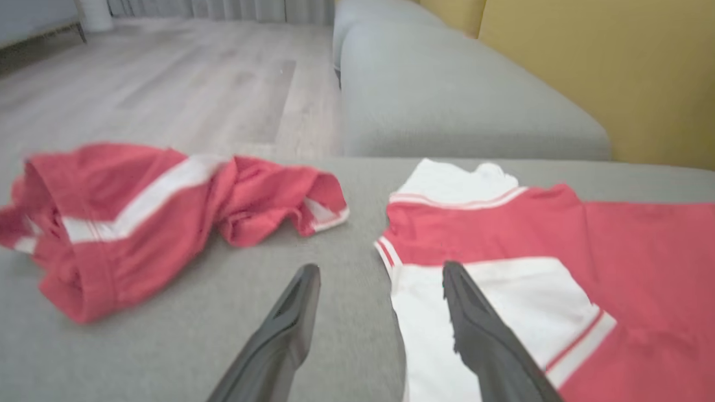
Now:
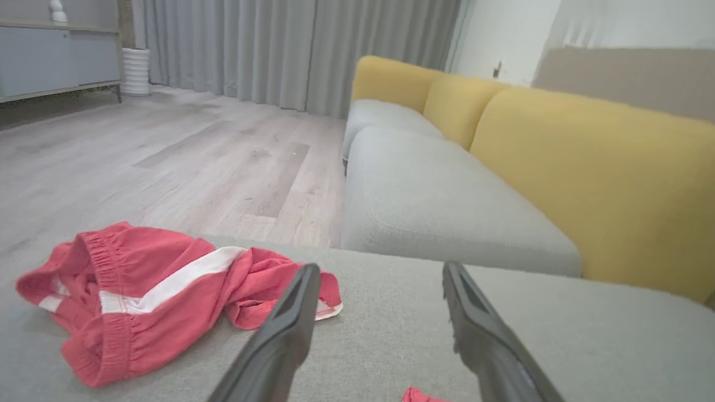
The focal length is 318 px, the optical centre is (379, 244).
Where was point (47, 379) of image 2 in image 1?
[37, 321]
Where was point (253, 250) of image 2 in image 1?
[236, 158]
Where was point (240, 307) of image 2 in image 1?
[232, 223]
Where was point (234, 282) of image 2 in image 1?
[219, 194]
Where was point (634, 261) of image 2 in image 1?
[673, 139]
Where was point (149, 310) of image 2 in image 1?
[125, 233]
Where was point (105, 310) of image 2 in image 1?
[74, 239]
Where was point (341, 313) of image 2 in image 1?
[348, 219]
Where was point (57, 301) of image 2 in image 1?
[32, 241]
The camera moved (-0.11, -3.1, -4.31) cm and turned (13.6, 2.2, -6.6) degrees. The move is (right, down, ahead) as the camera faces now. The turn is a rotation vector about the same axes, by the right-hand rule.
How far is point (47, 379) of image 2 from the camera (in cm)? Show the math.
In image 1: (37, 321)
Lens distortion: too large to triangulate
Depth ~ 23.0 cm
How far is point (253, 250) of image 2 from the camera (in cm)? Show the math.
In image 1: (236, 158)
Lens distortion: small
Corrected for the turn = (236, 158) rotated by (-13.6, -2.2, 6.6) degrees = (234, 219)
Disparity in y = 219 - 250 = -31 px
Pixels from centre = 219 - 244 = -25 px
Depth = (focal length * move down - pixels from centre * move ahead) / disparity = (318 * (-3.1) - (-25) * (-4.31)) / (-31) = (-985.8 - 107.75) / (-31) = -1093.55 / (-31) = 35.3 cm
